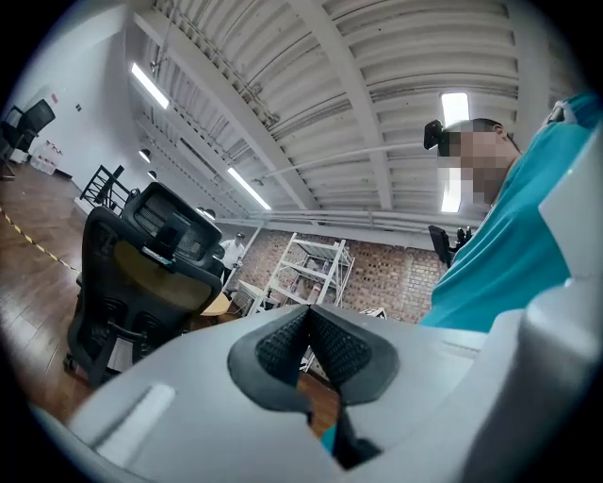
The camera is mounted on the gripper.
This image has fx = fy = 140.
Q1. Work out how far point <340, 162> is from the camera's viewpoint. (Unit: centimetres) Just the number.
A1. 239.6

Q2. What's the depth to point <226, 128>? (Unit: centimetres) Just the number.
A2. 241.8

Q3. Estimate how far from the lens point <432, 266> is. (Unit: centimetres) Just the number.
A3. 214.8

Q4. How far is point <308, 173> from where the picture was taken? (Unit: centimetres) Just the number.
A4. 288.3

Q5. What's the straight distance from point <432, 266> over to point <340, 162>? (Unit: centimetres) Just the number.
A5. 260.0

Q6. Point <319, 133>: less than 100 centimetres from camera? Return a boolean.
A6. false

